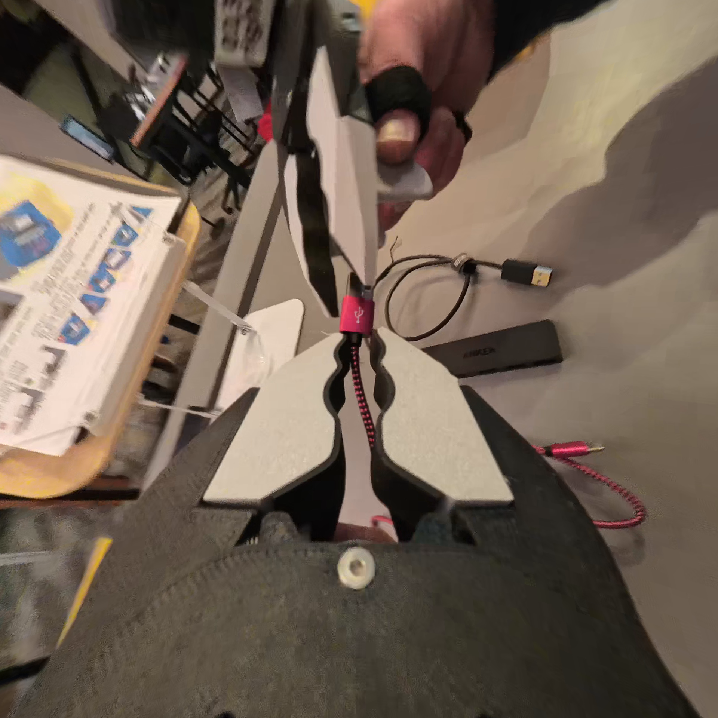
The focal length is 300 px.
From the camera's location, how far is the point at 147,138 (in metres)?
2.115

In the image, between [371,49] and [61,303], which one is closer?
[371,49]

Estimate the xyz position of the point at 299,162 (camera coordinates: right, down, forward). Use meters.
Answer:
(-0.033, -0.107, 0.165)

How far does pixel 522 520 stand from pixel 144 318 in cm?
35.0

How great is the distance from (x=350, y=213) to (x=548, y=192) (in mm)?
233

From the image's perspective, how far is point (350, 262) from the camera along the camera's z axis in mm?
128

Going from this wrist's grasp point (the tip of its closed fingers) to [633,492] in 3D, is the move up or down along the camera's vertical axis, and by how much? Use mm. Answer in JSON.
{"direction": "down", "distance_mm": 87}

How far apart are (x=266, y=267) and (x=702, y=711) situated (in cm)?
62.4

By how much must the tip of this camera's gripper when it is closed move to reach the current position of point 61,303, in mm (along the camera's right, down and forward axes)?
(-299, -46, 160)

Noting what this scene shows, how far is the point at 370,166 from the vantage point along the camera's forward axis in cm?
12.4

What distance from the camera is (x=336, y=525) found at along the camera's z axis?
270 mm

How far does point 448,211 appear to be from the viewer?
32.6 cm

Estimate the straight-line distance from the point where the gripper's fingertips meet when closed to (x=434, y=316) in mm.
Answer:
172

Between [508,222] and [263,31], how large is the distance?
22.7cm

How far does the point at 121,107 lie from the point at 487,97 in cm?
282.6

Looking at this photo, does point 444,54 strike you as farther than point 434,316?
No

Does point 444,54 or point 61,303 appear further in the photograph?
point 61,303

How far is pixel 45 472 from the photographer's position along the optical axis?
27.0 centimetres

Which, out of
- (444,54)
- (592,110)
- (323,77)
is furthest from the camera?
(592,110)

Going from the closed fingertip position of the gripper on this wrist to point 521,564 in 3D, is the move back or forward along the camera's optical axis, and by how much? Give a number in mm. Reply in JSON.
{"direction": "back", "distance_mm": 90}

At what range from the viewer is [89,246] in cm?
32.2

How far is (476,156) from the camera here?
32.7cm

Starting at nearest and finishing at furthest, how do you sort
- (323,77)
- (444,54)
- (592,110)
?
(323,77) → (444,54) → (592,110)

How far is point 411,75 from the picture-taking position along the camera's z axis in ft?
0.440

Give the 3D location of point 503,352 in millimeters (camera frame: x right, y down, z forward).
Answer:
(112, -5, 234)

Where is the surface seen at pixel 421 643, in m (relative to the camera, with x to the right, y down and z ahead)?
(0.009, 0.039, 0.041)

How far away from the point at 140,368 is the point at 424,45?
335mm
